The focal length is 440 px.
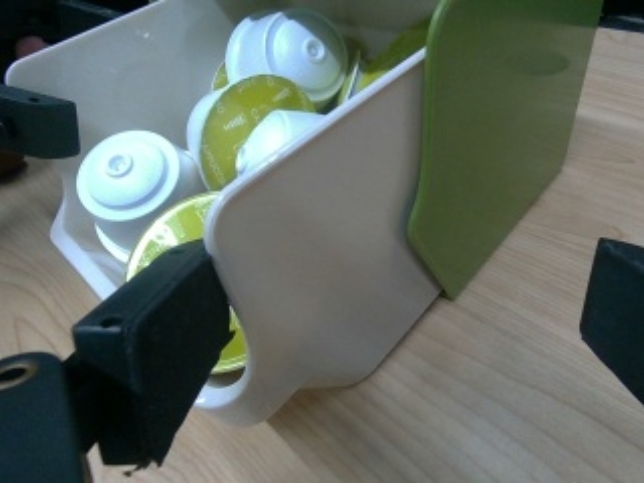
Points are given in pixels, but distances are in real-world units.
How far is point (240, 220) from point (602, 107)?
0.293m

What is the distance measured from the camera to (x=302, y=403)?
17.2cm

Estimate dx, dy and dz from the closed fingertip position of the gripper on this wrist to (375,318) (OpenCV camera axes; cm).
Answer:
(0.1, 2.2, 4.7)

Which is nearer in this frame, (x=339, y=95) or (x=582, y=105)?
(x=339, y=95)

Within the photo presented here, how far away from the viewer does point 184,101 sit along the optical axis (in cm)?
20.9

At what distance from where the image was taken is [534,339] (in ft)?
0.559

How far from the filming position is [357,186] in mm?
106

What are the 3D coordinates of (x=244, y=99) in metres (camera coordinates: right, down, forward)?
(-0.029, -0.055, 0.171)

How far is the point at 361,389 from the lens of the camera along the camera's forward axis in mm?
171

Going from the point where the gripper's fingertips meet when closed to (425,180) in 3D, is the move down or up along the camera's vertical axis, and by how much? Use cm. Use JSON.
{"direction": "up", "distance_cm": 2.4}

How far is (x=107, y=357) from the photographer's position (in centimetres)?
6.6

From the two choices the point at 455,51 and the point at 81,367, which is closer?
the point at 81,367

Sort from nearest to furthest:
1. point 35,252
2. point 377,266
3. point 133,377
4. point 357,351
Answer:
point 133,377 → point 377,266 → point 357,351 → point 35,252

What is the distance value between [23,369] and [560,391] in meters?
0.162

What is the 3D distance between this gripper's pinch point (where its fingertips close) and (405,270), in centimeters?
4.7

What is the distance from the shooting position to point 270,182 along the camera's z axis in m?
0.088

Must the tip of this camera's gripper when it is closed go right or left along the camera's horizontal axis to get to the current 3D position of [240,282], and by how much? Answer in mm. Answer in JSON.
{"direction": "left", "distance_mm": 36}

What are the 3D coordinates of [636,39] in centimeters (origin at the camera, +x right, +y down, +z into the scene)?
(26.2, -16.9, 34.0)

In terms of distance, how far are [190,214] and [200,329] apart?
0.236 ft

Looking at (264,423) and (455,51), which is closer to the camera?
(455,51)

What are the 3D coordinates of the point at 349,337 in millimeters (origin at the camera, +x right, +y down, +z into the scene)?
(10, 32, 149)

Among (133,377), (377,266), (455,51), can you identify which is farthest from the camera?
(377,266)

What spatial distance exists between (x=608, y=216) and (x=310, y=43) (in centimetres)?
16.8

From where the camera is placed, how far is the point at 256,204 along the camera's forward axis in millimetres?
88

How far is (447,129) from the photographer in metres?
0.124

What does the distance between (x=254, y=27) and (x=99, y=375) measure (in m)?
0.168

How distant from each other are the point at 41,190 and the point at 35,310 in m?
0.126
